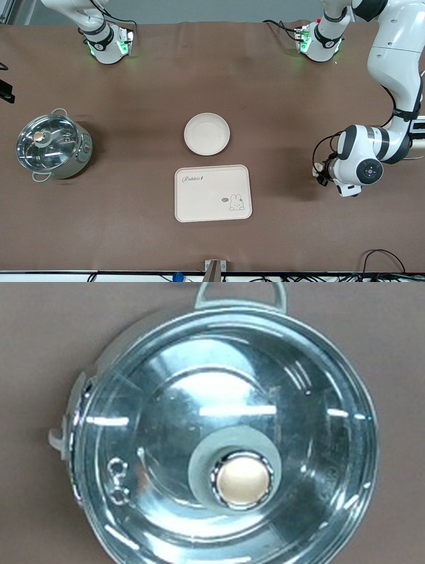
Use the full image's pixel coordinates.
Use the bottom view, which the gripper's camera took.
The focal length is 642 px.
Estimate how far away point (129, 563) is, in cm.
52.6
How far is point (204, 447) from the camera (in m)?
0.47
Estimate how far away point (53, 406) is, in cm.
61.7
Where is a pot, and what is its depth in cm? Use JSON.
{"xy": [225, 468], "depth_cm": 45.4}
